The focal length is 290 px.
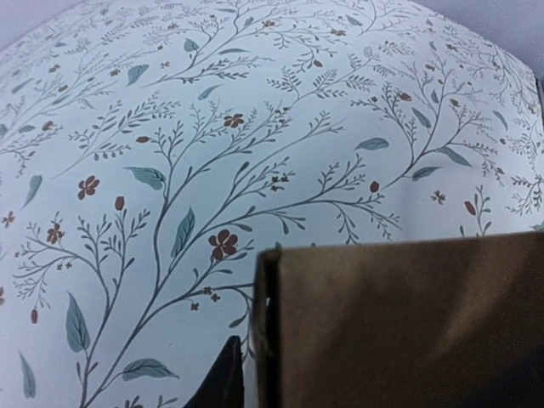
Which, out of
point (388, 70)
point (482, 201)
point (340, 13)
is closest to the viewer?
point (482, 201)

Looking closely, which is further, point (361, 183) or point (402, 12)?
point (402, 12)

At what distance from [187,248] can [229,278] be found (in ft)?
0.087

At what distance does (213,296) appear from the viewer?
0.418 feet

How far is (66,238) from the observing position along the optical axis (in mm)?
138

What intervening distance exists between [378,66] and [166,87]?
18.9cm

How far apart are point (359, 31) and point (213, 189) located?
0.834 feet

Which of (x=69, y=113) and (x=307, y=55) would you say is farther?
(x=307, y=55)

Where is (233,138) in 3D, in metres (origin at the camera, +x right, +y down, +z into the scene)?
(-0.023, -0.038, 0.179)

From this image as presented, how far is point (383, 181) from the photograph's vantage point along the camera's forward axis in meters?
0.166

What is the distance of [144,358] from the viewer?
0.359 feet

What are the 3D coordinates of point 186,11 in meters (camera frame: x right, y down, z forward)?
(-0.102, -0.232, 0.296)

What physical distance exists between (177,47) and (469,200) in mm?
279

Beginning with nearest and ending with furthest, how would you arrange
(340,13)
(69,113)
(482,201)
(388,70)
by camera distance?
(482,201), (69,113), (388,70), (340,13)

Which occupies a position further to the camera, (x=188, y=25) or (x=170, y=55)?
(x=188, y=25)

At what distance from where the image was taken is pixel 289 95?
20.5 centimetres

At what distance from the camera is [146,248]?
13.8 centimetres

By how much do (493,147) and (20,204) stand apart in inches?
14.33

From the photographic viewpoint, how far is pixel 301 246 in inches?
5.61

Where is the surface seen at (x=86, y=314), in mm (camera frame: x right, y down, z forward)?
(-91, 57, 117)

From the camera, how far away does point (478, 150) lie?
187 mm

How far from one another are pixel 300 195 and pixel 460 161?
12.7 cm

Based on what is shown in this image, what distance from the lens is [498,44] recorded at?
346 millimetres
